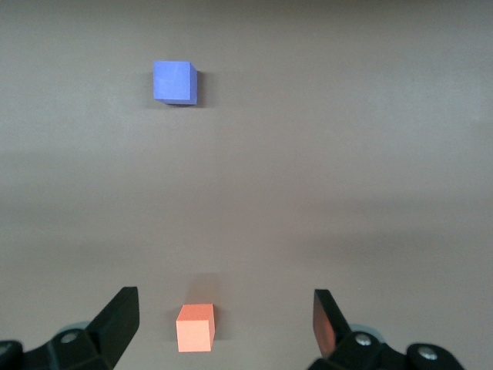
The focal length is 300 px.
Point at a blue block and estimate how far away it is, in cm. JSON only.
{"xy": [175, 77], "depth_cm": 47.9}
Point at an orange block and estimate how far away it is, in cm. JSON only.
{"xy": [196, 329], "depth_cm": 54.8}
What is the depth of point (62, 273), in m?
0.594
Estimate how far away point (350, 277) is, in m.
0.589
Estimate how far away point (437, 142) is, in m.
0.550
